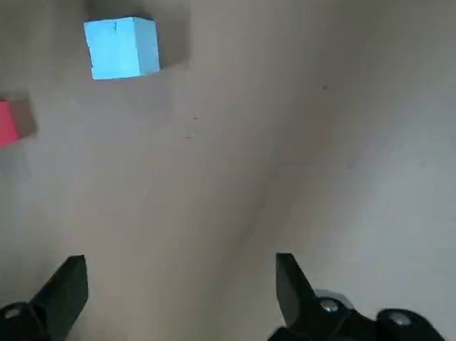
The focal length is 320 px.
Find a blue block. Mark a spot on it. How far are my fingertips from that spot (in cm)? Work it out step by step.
Where the fingertips would meet: at (184, 256), depth: about 15.6 cm
Blue block: at (122, 43), depth: about 34.1 cm
Ahead = object depth - fingertip depth = 34.1 - 15.6 = 18.5 cm
Right of the fingertips: about -7.6 cm
Down from the fingertips: about -16.2 cm
Distance = sqrt(ahead^2 + right^2 + down^2) = sqrt(18.5^2 + (-7.6)^2 + (-16.2)^2) = 25.7 cm
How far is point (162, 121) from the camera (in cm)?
42.1
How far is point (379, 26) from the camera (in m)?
0.33
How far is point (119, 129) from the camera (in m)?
0.44
